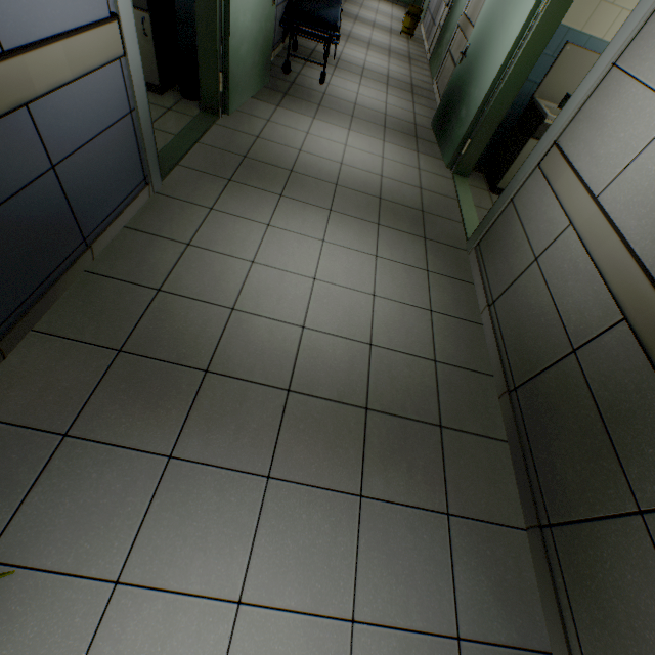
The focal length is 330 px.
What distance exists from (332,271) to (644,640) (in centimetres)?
250

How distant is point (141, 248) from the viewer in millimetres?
2387

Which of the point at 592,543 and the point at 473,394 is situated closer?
the point at 592,543

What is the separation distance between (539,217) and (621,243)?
0.84 metres

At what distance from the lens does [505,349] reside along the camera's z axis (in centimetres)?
244

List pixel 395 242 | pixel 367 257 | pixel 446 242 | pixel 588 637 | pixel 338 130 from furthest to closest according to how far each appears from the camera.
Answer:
pixel 338 130 → pixel 446 242 → pixel 395 242 → pixel 367 257 → pixel 588 637

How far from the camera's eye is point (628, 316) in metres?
1.55

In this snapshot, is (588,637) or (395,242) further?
(395,242)

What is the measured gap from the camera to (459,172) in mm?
4363

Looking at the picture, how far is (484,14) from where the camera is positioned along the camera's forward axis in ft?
13.5

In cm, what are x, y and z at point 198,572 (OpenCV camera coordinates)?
(-56, 105, 140)

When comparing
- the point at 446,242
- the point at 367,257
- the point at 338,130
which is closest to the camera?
the point at 367,257

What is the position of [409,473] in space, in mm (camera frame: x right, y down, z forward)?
(472, 836, 1877)

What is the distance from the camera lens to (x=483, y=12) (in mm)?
4156

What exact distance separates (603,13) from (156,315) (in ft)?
16.9

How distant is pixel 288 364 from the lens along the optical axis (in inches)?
82.8

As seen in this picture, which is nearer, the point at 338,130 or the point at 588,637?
the point at 588,637

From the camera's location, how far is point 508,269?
2.66 metres

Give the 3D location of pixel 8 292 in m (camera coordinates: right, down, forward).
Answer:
(-1.62, -0.18, 1.66)

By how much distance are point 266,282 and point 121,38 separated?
164 centimetres

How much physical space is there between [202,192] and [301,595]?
2980 millimetres

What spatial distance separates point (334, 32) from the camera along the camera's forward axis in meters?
4.52

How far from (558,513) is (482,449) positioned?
473 mm
